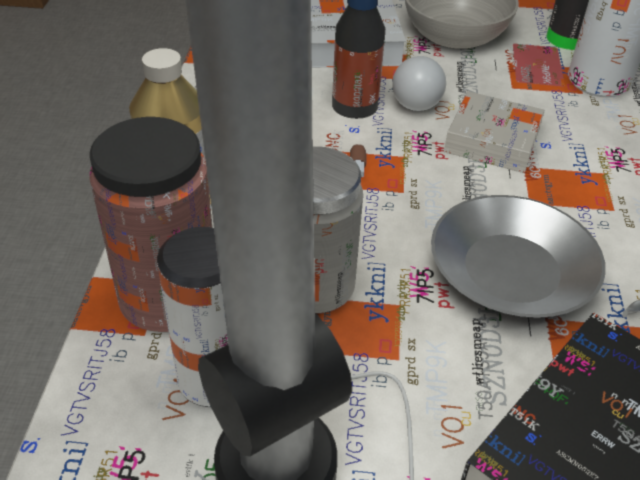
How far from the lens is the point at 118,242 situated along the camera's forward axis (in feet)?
1.740

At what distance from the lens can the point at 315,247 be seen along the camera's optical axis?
0.557 m

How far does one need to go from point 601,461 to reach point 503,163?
0.337m

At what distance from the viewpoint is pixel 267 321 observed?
1.206 ft

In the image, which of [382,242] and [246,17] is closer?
[246,17]

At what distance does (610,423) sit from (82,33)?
2.017m

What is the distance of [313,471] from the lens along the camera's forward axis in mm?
478

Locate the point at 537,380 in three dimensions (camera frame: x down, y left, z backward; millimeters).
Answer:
(99, -154, -542)

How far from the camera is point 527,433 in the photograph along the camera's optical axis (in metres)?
0.511

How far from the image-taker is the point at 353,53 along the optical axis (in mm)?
757

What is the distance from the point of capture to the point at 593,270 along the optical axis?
633mm

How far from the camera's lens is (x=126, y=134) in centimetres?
52.5

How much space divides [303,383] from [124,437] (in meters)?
0.186

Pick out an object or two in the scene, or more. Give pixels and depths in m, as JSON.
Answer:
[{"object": "jar", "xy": [146, 205], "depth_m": 0.501}, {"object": "plug", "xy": [359, 156], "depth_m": 0.743}]

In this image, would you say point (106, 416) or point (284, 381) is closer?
point (284, 381)

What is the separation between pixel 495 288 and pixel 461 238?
58 mm

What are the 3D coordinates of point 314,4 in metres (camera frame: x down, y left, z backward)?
(-0.284, 0.007, -0.923)

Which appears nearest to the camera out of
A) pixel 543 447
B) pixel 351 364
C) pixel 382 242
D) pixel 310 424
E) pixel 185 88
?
pixel 310 424
